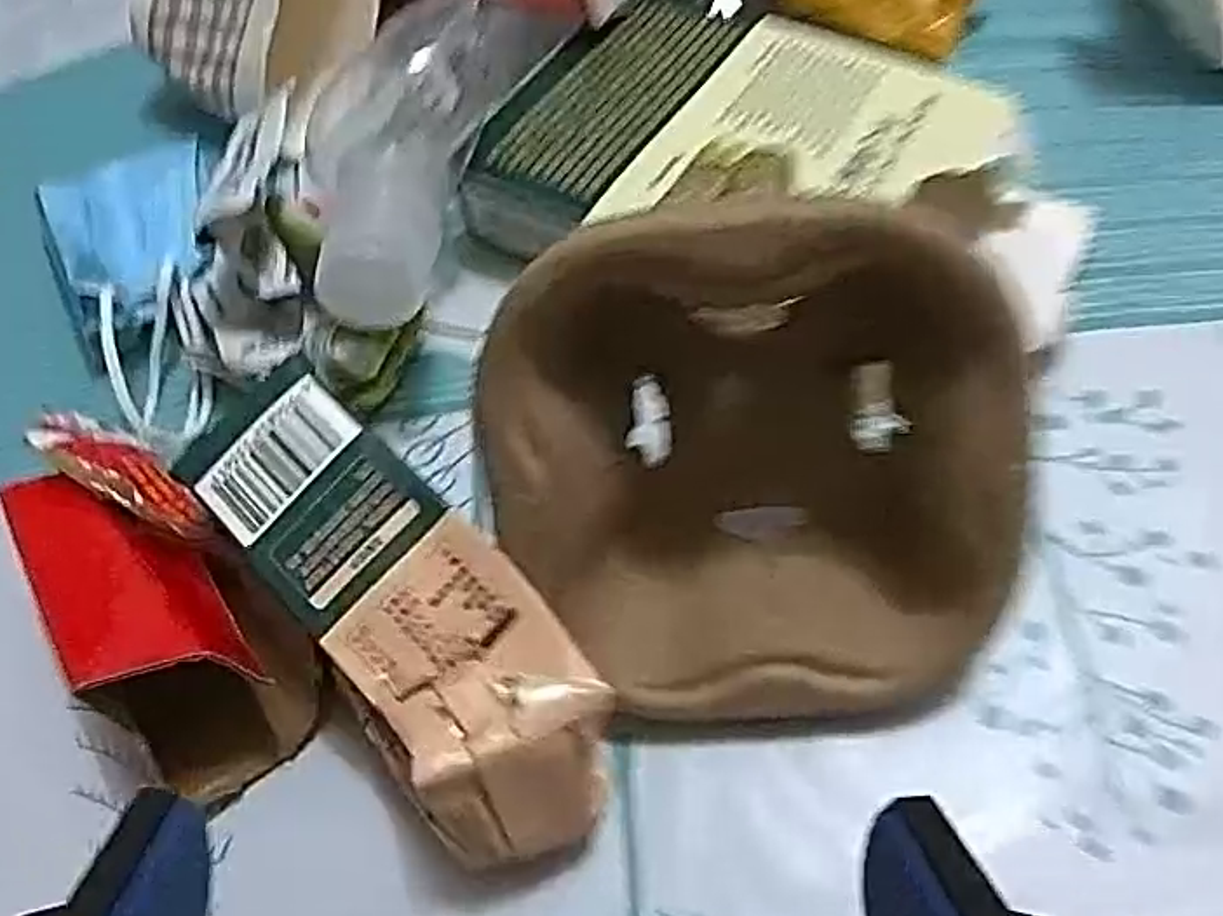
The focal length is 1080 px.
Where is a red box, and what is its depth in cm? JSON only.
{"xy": [136, 612], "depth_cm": 21.9}
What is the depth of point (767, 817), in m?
0.21
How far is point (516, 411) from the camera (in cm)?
19.6
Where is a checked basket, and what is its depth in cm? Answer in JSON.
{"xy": [246, 4], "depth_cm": 30.3}
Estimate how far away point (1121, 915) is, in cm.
18.1
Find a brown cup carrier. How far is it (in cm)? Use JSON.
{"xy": [755, 462], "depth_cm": 21.8}
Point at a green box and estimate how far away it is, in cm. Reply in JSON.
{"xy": [319, 483], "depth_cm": 21.6}
